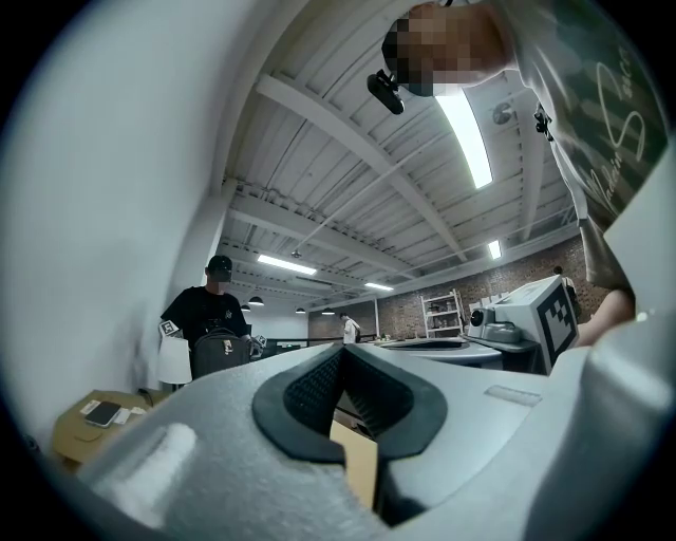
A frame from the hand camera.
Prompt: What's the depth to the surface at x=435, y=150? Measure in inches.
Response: 57.1 in.

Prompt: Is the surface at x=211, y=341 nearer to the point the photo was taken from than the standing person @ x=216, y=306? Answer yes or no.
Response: Yes.

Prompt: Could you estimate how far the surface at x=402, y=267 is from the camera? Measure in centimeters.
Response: 431.3 cm.

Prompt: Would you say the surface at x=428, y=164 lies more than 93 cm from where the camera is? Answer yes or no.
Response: Yes.

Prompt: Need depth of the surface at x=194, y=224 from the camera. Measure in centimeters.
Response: 129.2 cm.

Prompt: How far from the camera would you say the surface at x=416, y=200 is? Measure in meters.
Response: 1.872 m.

